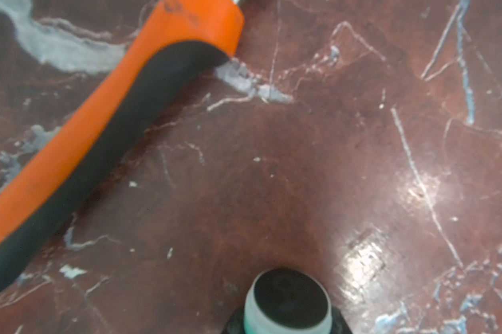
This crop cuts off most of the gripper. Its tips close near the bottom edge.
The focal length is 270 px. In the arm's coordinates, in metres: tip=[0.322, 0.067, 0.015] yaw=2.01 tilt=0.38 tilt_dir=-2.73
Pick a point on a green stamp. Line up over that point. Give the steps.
Green stamp: pixel (283, 331)
Where the gripper would land: (286, 321)
Error right in the picture ≈ -0.001 m
Error up in the picture ≈ 0.010 m (as if seen from straight overhead; perspective puts the point's pixel below the landing spot)
Picture right, in the arm's axes = (cos(yaw), sin(yaw)) = (cos(2.01), sin(2.01)) = (-0.425, 0.905)
Picture up, in the arm's axes = (-sin(yaw), cos(yaw)) = (-0.905, -0.425)
Move = error right × picture right + error up × picture up = -0.001 × (-0.425, 0.905) + 0.010 × (-0.905, -0.425) = (-0.009, -0.005) m
New position = tip + move = (0.322, 0.067) + (-0.009, -0.005) = (0.313, 0.062) m
Distance to move = √((-0.009)² + (-0.005)²) = 0.010 m
Lined up already (within 0.02 m)? 0.010 < 0.02, so yes
